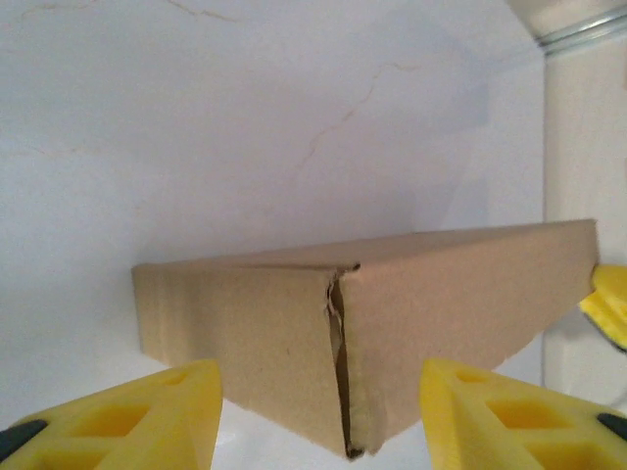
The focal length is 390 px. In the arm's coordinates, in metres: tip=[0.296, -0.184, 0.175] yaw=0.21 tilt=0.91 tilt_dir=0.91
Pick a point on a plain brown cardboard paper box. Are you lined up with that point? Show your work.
Plain brown cardboard paper box: pixel (320, 333)
Where the gripper would land, going straight down: (113, 318)
Gap right in the image ≈ 0.011 m
Gap up in the image ≈ 0.009 m (as if seen from straight overhead; perspective puts the point's pixel below the landing spot)
Image right, in the arm's axes = (cos(yaw), sin(yaw)) = (cos(0.21), sin(0.21)) = (0.978, 0.208)
Image up, in the arm's axes = (-sin(yaw), cos(yaw)) = (-0.208, 0.978)
Move = gap right × image right + gap up × image up = 0.011 × (0.978, 0.208) + 0.009 × (-0.208, 0.978) = (0.009, 0.011) m
New position = tip + move = (0.296, -0.184) + (0.009, 0.011) = (0.305, -0.173) m
Distance to move = √(0.009² + 0.011²) = 0.014 m
Lined up (within 0.02 m)? 0.014 < 0.02, so yes
